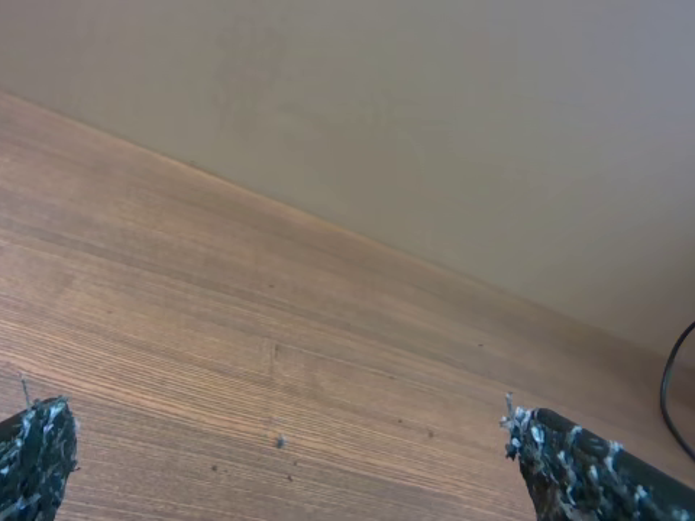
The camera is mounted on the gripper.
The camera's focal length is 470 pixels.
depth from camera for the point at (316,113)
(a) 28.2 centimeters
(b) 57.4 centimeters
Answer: b
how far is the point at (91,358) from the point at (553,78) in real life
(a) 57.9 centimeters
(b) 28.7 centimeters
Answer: a
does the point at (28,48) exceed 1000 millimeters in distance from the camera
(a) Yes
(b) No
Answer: b
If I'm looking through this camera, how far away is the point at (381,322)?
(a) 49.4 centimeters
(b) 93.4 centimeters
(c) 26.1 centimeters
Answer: a
